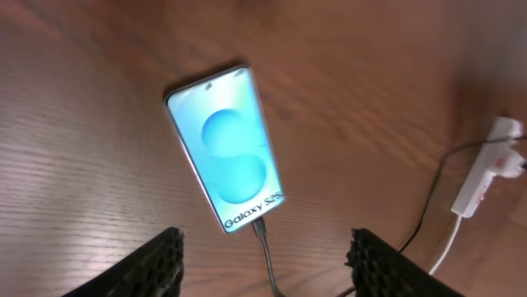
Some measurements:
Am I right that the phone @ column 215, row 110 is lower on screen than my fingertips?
no

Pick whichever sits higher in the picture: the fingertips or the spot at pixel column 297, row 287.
the fingertips

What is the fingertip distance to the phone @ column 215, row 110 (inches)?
around 5.4 in

